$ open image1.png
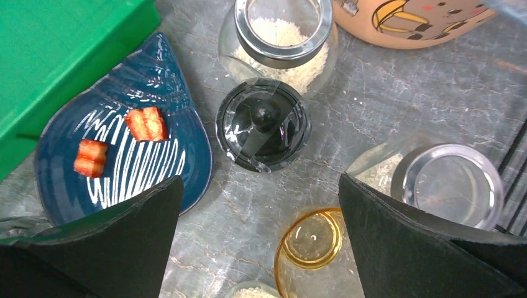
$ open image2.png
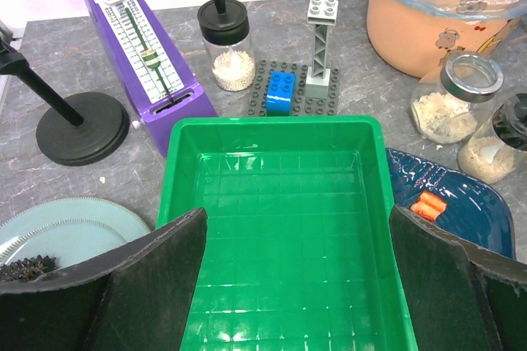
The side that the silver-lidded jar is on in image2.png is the right.
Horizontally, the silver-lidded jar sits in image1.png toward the right.
